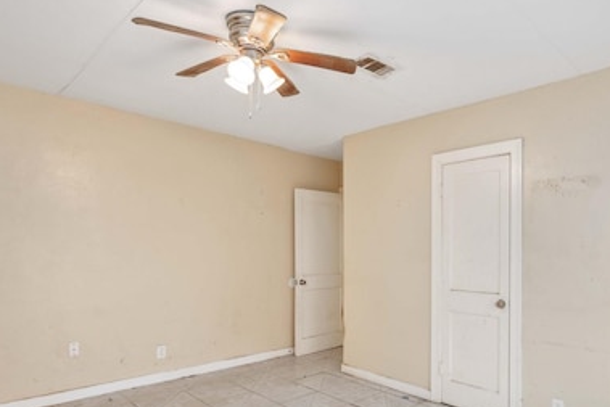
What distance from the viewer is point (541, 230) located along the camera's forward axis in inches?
107

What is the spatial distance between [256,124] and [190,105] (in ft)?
2.18

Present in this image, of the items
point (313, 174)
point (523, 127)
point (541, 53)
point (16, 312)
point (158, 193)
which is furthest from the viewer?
point (313, 174)

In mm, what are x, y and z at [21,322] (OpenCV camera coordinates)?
(-2177, 982, 3696)

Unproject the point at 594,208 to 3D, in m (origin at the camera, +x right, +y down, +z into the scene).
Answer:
(1.89, 0.02, 2.44)

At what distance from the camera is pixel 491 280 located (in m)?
3.00

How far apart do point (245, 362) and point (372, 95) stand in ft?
10.4

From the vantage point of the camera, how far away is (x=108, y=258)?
13.5 feet

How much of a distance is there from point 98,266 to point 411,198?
2839 mm

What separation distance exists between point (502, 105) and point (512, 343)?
1.81 meters

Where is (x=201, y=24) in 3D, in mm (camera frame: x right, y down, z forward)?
(-508, -931, 2539)

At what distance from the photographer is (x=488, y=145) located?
3.13 metres

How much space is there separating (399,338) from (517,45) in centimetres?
256

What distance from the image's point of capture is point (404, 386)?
355 cm

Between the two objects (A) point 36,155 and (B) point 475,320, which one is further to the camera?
(A) point 36,155

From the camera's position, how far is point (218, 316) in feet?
15.2

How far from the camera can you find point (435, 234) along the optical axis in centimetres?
344

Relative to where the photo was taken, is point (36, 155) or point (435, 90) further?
point (36, 155)

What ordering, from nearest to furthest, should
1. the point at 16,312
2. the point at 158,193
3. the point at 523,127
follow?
1. the point at 523,127
2. the point at 16,312
3. the point at 158,193

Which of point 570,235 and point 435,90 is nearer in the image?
point 570,235

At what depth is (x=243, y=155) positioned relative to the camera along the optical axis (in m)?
4.95

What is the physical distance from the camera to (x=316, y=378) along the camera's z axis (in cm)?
407

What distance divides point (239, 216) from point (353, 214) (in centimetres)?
132
